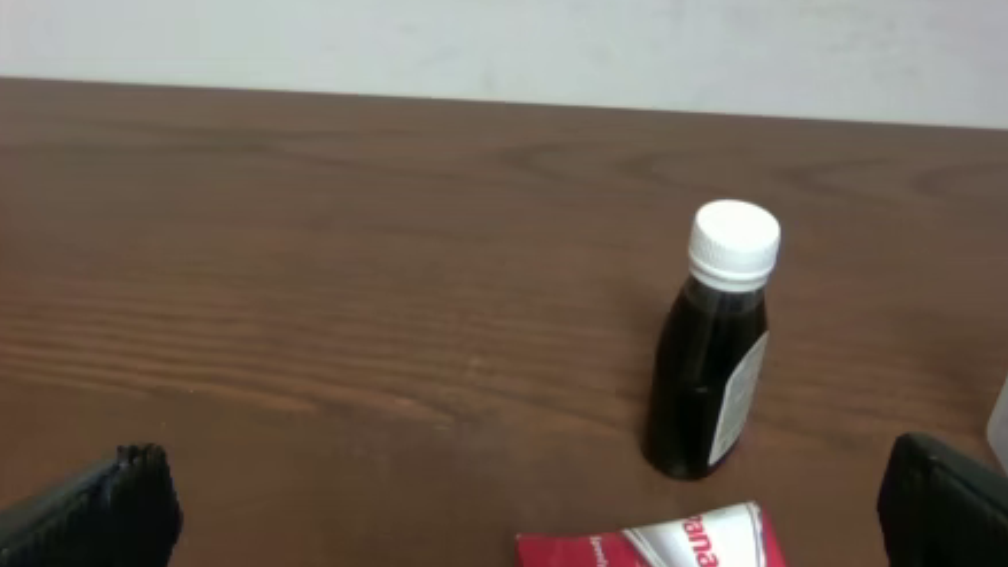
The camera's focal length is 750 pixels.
If the centre marker had to be moved to sit on the white cap seen at 738,230, should the marker go right or left?
Right.
Would panning the wrist camera slightly left bring the white cap seen at 738,230 nearer the image centre?
No.
